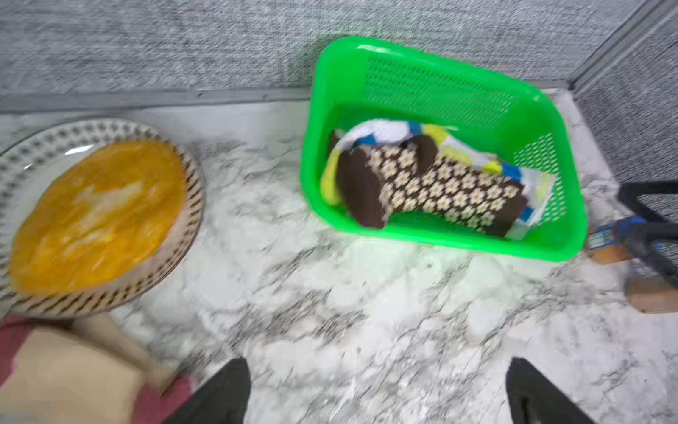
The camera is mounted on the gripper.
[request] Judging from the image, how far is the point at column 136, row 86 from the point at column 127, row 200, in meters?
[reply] 0.205 meters
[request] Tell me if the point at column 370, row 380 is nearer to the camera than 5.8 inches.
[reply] No
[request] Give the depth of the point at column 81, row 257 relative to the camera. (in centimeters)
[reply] 28.8 centimeters
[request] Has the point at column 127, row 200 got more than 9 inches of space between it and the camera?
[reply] Yes
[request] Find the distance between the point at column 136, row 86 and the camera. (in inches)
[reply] 16.8 inches
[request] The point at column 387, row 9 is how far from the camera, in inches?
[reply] 15.5 inches
